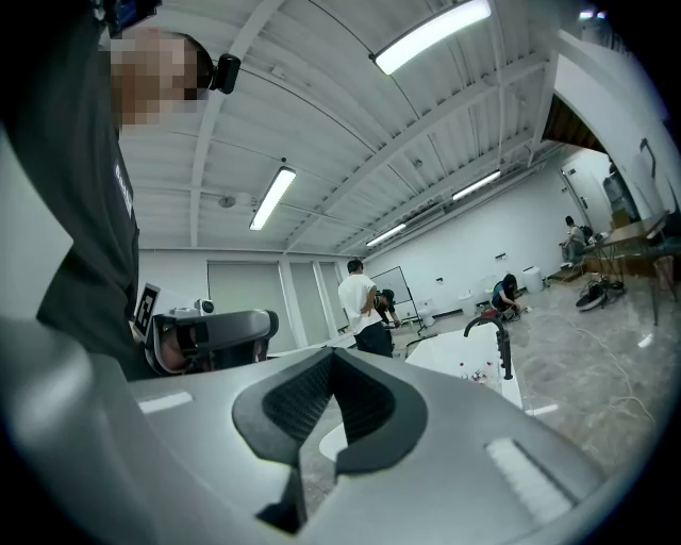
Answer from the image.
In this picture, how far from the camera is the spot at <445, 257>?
Around 417.9 centimetres.

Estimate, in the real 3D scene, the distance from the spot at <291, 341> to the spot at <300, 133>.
Around 383.7 centimetres.

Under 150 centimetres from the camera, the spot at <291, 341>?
No.

